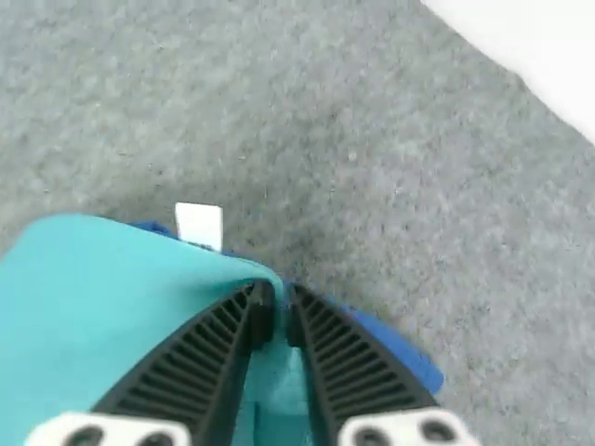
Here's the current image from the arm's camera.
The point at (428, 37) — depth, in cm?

33 cm

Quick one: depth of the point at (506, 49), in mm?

328 mm

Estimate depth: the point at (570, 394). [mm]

231 mm

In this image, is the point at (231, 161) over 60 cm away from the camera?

no

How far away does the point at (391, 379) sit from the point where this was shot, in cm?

9 cm

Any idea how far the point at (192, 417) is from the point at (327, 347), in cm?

4 cm

